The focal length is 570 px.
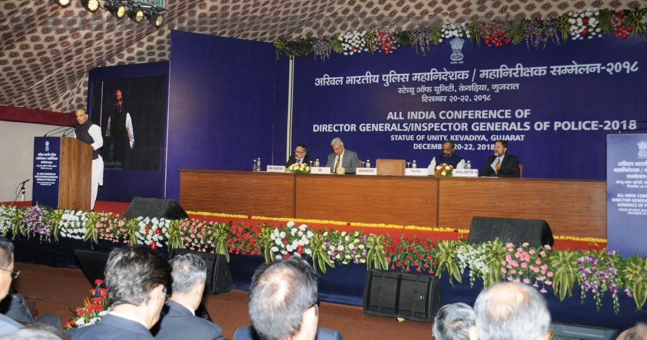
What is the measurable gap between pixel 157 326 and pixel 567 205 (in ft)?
17.5

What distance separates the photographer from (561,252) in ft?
13.3

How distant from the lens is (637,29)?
8.26 m

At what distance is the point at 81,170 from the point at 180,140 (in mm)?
2811

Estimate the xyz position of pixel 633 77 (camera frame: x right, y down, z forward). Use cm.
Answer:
(459, -137, 852)

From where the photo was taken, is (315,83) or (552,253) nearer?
(552,253)

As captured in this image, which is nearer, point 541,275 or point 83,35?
point 541,275

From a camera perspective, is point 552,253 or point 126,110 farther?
point 126,110

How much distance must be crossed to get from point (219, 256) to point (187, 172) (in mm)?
4077

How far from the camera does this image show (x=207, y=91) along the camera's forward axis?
33.3ft

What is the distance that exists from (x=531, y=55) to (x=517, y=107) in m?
0.84

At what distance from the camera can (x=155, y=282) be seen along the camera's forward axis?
2.02 metres

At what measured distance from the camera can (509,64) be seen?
9.37 meters

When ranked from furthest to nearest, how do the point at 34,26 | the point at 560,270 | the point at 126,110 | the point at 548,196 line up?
the point at 126,110
the point at 34,26
the point at 548,196
the point at 560,270

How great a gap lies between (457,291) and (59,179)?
15.9ft

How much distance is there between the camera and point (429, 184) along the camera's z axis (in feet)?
23.3

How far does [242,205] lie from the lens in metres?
8.30

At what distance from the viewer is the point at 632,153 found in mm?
4168

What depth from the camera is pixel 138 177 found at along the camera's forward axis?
10625mm

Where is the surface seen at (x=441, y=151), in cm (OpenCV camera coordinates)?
(202, -32, 987)

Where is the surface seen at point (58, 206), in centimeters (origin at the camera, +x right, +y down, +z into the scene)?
(-313, 44, 678)

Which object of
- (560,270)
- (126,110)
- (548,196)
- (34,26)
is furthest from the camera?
(126,110)

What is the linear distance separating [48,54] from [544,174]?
27.6 ft
